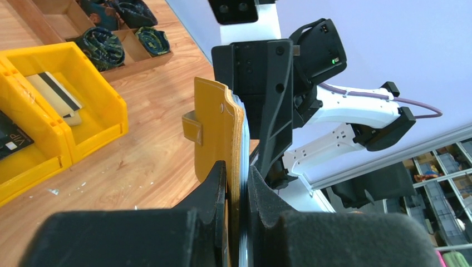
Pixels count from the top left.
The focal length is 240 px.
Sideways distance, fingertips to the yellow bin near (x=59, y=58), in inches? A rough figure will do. 13 inches to the left.
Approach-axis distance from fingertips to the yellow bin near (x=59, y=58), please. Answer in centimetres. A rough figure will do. 29 centimetres.
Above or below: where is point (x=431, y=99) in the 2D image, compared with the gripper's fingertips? Above.
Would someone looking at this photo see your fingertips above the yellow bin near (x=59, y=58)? No.
